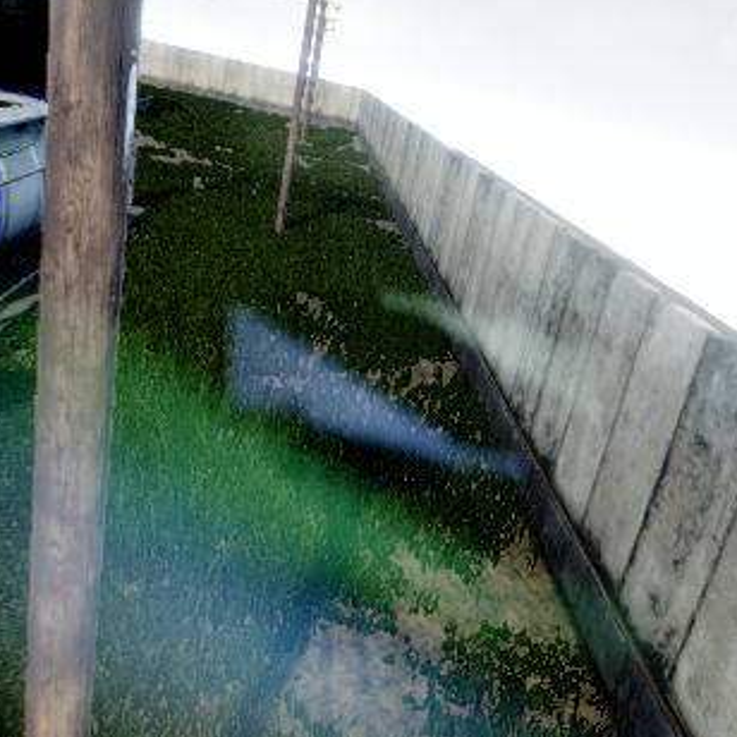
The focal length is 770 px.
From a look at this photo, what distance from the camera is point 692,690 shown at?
6081 mm

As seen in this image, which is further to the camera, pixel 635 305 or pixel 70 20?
pixel 635 305

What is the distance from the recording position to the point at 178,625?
7049mm

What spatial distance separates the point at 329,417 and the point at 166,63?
64203mm

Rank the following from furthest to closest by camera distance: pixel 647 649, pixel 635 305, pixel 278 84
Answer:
pixel 278 84 > pixel 635 305 > pixel 647 649

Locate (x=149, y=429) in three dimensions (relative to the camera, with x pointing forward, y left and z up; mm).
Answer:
(10902, 2956, -842)

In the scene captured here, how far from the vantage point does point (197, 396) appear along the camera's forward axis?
1174cm

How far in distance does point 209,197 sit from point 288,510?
64.7ft

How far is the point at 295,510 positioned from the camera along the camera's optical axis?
936 centimetres

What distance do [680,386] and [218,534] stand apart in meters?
5.26

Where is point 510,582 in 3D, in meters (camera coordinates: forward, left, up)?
(9.17, -1.76, -2.60)

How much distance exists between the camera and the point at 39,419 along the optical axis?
2.40 meters

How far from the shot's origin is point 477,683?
712cm

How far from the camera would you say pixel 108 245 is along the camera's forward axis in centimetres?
221

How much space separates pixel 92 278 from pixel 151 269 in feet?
50.6

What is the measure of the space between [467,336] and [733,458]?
9659 mm

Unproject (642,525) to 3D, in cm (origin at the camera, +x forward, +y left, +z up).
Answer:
(732, -273, -155)

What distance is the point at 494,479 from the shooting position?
442 inches

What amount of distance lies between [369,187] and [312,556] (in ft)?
99.0

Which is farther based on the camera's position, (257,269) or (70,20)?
(257,269)

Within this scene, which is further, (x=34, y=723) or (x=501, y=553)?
(x=501, y=553)

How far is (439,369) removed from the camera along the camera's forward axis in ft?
48.4

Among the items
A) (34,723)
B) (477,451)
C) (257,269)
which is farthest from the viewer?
(257,269)
